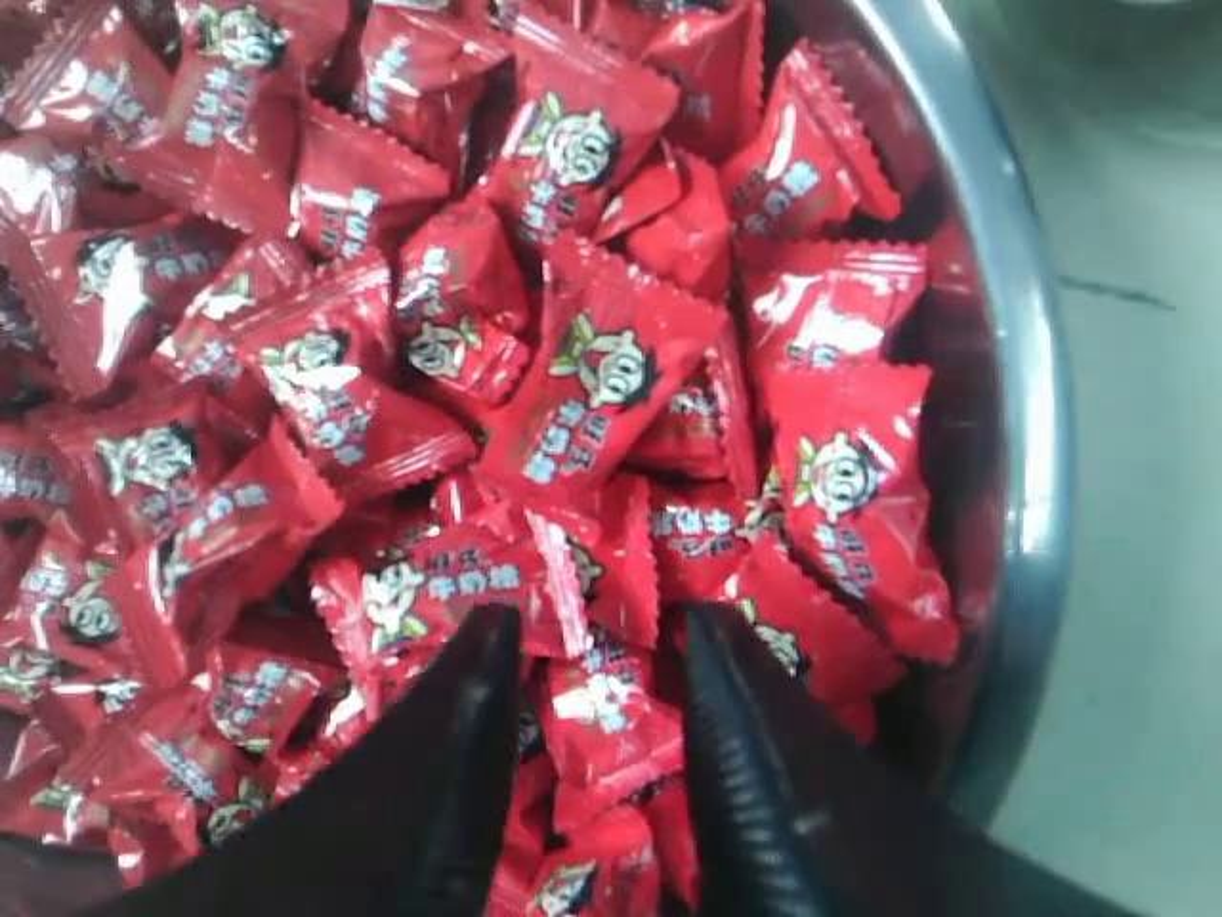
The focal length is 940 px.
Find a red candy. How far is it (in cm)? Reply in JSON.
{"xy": [850, 419], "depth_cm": 13.6}
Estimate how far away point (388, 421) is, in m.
0.158
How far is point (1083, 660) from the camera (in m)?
0.157
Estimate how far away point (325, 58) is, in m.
0.167
